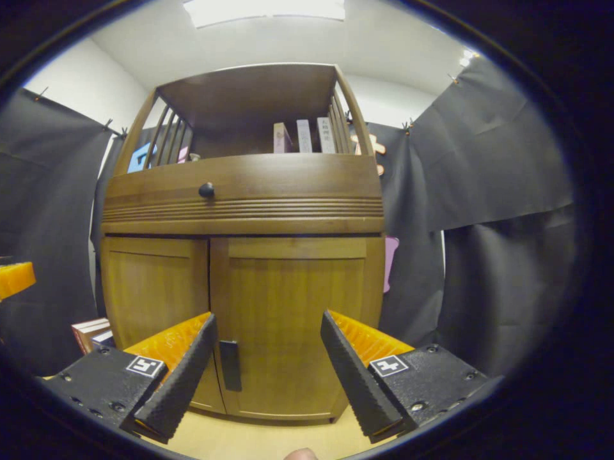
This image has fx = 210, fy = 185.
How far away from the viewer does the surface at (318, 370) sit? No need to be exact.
Close to 28 centimetres.

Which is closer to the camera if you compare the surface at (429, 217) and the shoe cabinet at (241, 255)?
The shoe cabinet at (241, 255) is nearer.

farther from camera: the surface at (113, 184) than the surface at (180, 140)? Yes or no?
no

